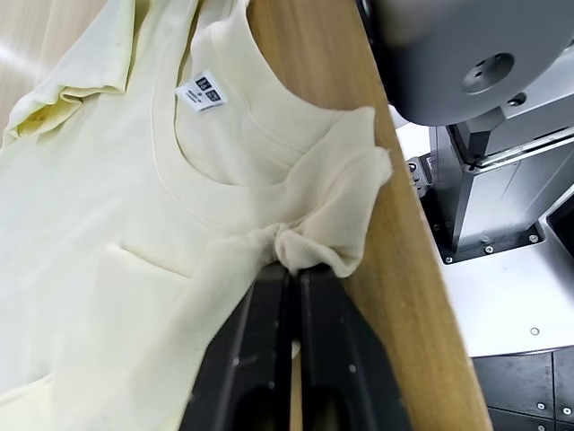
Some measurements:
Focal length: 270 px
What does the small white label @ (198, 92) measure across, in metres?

0.017 m.

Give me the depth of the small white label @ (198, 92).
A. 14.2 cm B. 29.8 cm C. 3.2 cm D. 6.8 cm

A.

